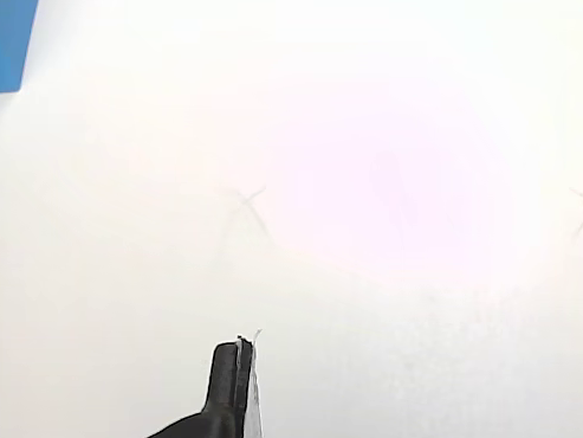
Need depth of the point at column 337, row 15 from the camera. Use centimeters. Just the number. 27.2
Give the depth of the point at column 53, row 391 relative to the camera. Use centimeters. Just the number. 21.7
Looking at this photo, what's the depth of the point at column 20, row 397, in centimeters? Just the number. 21.6
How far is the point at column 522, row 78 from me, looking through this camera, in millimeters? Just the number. 260
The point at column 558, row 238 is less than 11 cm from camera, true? no
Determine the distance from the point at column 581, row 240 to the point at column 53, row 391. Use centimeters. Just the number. 16.2
